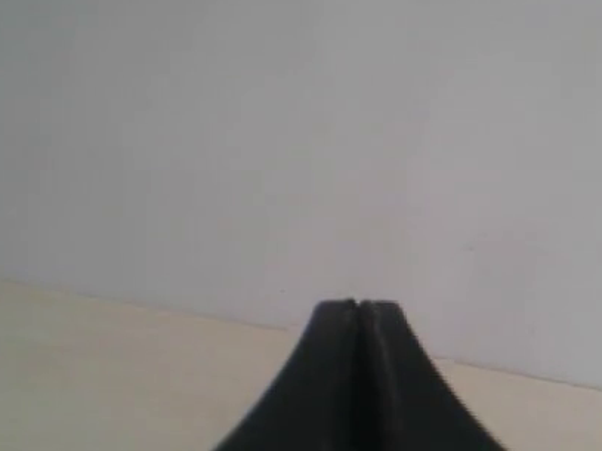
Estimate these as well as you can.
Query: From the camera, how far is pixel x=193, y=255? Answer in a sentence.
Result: The range from the camera to pixel x=193, y=255 is 710 mm.
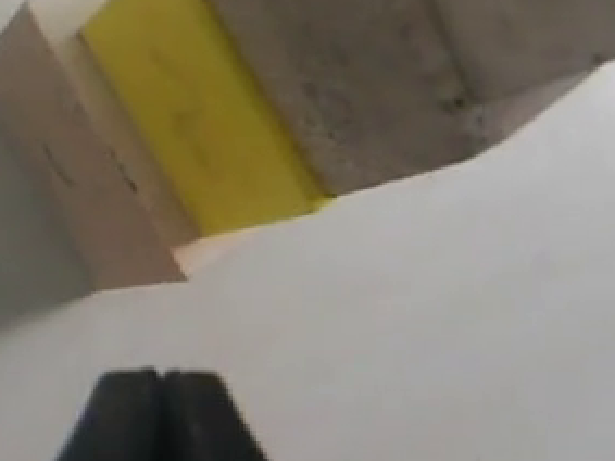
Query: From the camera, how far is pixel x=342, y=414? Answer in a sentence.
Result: The range from the camera to pixel x=342, y=414 is 366 mm.
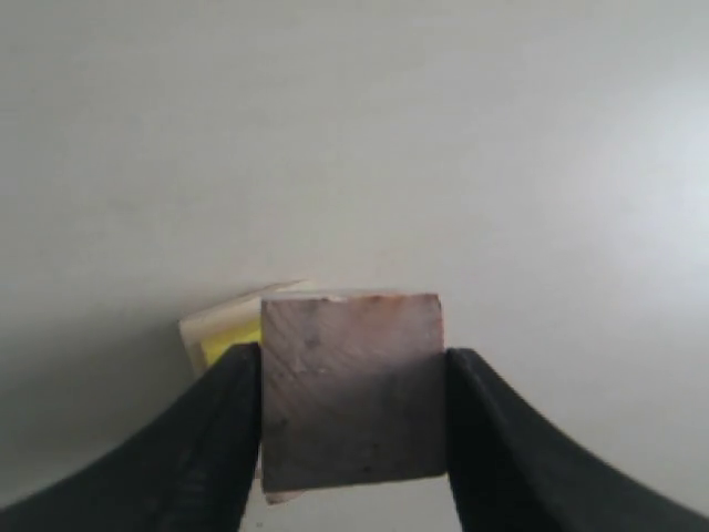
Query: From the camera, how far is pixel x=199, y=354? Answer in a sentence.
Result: The range from the camera to pixel x=199, y=354 is 302 mm.
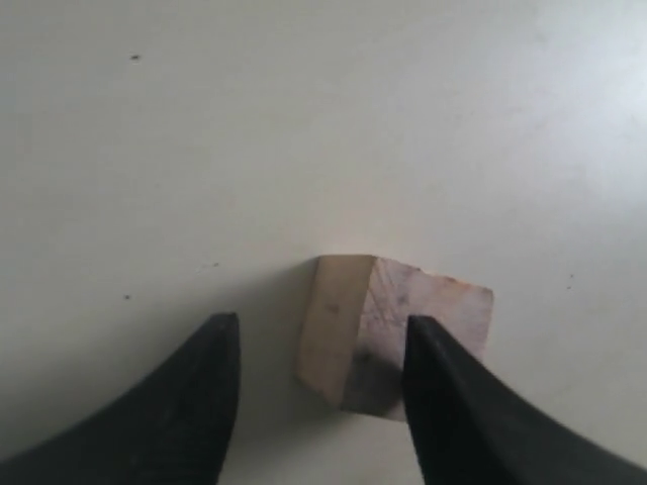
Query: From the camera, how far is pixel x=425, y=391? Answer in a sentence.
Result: The range from the camera to pixel x=425, y=391 is 102 mm.
